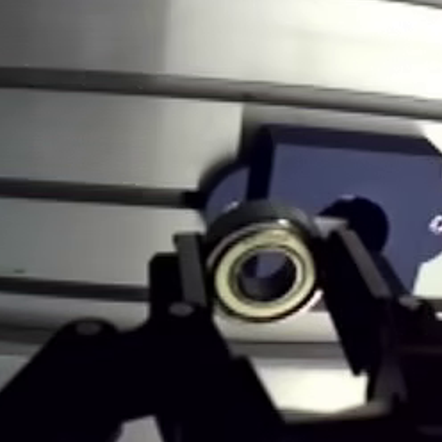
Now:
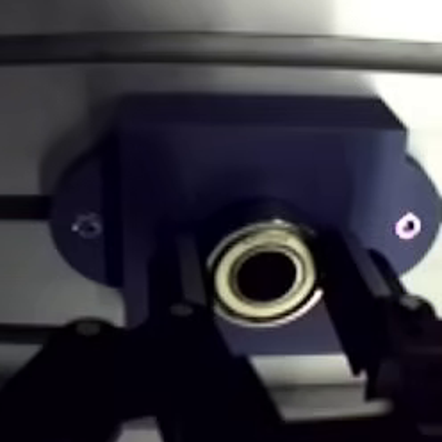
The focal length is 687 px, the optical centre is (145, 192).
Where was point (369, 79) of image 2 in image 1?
[420, 125]
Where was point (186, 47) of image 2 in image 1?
[306, 96]
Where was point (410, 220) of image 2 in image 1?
[441, 220]
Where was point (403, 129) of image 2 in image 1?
out of view
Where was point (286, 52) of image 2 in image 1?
[367, 104]
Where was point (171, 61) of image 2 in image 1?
[294, 104]
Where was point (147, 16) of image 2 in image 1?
[283, 74]
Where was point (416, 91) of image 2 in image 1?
out of view
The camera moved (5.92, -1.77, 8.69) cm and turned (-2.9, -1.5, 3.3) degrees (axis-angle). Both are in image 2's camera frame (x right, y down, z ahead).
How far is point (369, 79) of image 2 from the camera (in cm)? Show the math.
Match in image 1: (420, 125)
Lens distortion: too large to triangulate
Depth ≈ 18.7 cm
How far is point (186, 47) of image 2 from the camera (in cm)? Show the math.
Match in image 1: (306, 96)
Lens distortion: too large to triangulate
Depth ≈ 18.9 cm
